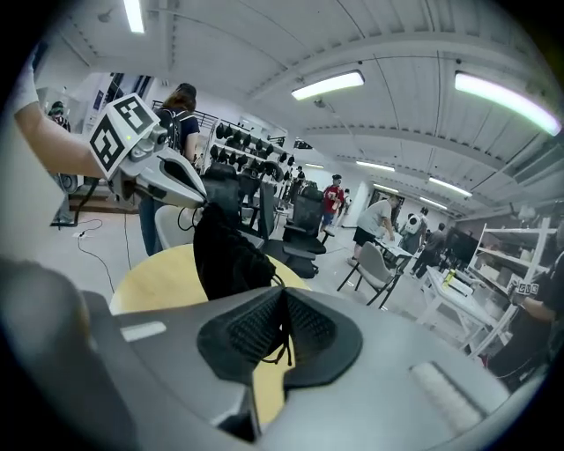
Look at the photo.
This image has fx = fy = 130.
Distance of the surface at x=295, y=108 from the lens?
The surface at x=295, y=108 sits about 259.4 centimetres away.
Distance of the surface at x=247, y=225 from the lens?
The surface at x=247, y=225 sits about 166.2 centimetres away.
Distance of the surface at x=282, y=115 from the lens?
The surface at x=282, y=115 sits about 304.8 centimetres away.
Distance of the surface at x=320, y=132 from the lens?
The surface at x=320, y=132 sits about 323.1 centimetres away.
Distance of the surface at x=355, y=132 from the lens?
The surface at x=355, y=132 sits about 250.7 centimetres away.
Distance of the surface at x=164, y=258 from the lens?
The surface at x=164, y=258 sits about 35.2 centimetres away.
